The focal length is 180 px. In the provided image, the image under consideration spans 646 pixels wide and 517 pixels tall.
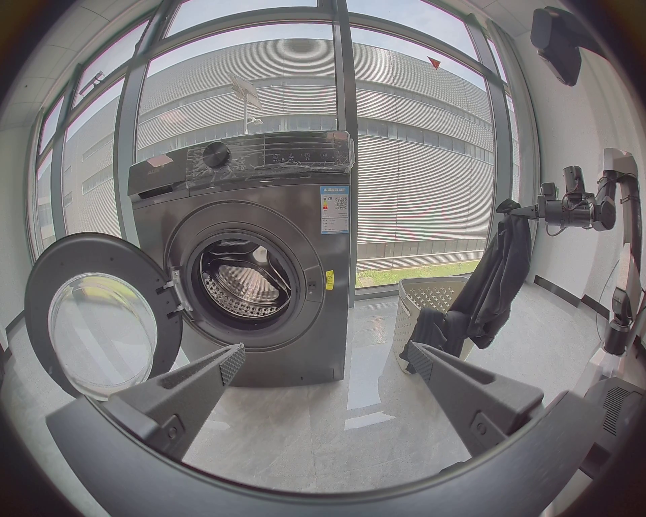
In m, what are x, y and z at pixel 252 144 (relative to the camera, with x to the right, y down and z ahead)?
(-0.150, -0.244, 0.321)

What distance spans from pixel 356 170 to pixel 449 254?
1078 mm

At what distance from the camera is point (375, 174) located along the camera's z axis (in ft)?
3.256

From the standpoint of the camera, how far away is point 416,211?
1.104 m

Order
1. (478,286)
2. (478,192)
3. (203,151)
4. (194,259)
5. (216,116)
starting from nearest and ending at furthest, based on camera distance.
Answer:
(203,151)
(194,259)
(478,286)
(216,116)
(478,192)

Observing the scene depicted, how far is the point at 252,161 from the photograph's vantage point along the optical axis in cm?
32.6

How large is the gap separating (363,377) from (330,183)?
2.394 ft

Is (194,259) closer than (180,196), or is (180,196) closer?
(180,196)

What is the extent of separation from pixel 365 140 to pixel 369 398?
1.295m

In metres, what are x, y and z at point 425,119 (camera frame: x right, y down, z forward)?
(0.694, -0.937, 0.882)

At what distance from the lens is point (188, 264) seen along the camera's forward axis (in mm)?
391

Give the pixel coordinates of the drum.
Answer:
(243, 283)

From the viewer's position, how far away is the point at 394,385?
58.1 centimetres

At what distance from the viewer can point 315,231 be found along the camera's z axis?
1.321ft

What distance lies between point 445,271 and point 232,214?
160.4cm

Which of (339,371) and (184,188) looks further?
(339,371)

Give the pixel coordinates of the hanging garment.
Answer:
(491, 289)

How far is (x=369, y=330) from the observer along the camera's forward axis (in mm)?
907

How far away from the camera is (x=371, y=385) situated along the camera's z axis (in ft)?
1.940
